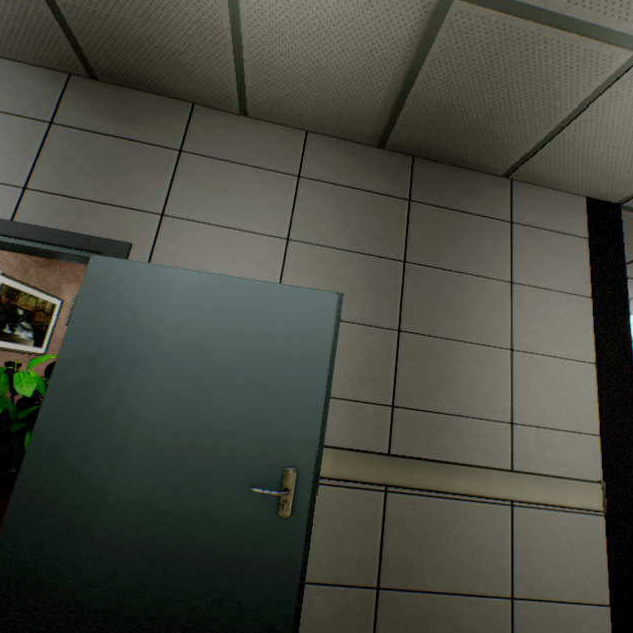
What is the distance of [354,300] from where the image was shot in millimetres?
2117

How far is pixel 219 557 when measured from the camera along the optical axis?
1538mm

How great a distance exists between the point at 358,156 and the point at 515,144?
1062 millimetres

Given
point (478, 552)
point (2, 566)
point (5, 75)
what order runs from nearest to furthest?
point (2, 566) → point (478, 552) → point (5, 75)

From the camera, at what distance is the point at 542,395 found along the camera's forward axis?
2.16m

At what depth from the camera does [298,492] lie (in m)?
1.62

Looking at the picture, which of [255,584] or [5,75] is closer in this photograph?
[255,584]

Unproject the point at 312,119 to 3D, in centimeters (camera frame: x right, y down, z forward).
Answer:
(-2, -136, 222)

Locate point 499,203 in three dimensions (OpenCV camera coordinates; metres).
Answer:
(1.40, -0.86, 2.46)

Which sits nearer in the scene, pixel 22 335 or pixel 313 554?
pixel 313 554

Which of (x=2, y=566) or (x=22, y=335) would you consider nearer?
(x=2, y=566)

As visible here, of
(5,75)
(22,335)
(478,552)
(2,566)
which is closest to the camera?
(2,566)

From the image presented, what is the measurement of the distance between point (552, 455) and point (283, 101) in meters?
2.90

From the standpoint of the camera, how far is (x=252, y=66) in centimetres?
192

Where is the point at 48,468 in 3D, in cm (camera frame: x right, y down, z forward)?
(-132, 75, 158)

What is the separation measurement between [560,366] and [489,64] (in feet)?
6.31

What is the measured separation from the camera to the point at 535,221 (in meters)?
2.47

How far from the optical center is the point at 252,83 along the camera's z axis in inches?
80.0

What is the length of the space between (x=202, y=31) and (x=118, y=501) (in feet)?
8.21

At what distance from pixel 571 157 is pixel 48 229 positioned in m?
3.41

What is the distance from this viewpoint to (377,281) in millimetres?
2170

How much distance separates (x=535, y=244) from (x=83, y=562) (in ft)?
11.0

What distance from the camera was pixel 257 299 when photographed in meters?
1.84
